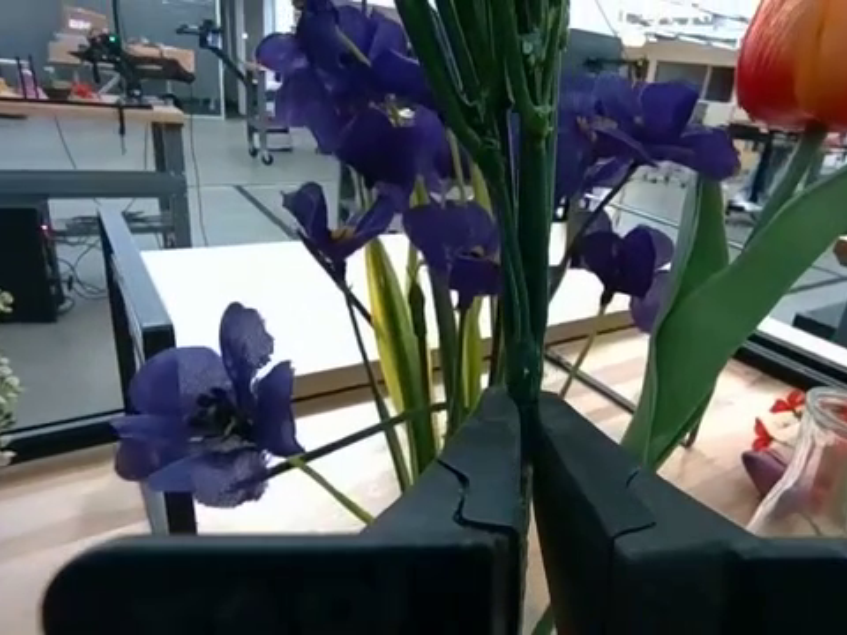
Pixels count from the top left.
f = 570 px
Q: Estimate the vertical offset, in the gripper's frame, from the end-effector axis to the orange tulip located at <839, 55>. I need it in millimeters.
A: It's 66 mm up.
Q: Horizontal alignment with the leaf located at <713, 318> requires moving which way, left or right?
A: Right, I think.
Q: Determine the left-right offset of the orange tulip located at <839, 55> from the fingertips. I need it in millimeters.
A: About 57 mm to the right.
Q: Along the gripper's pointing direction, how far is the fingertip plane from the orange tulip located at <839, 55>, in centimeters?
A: Estimated 1.9 cm.
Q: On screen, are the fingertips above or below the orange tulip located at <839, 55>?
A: The fingertips appear below the orange tulip located at <839, 55> in the camera image.
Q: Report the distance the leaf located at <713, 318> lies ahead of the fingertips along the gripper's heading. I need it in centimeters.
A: Roughly 1.9 cm.
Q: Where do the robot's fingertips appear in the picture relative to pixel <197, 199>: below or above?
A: The robot's fingertips appear below pixel <197, 199> in the picture.
